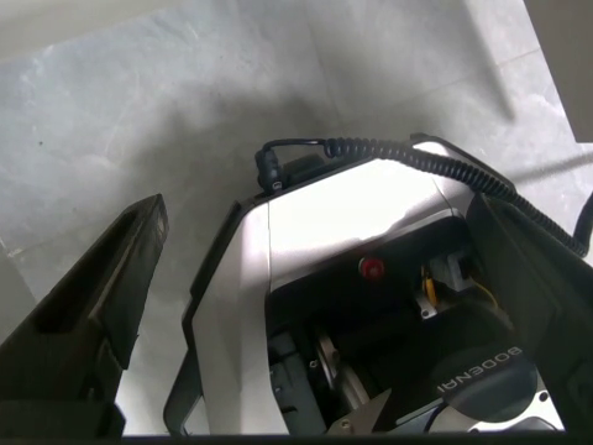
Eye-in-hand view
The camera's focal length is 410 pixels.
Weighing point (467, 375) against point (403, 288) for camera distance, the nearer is point (467, 375).
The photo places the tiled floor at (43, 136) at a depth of 58.3 cm.
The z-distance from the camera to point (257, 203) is 44.1 cm.
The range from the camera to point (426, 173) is 46.5 cm.
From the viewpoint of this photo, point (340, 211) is 45.8 cm away.
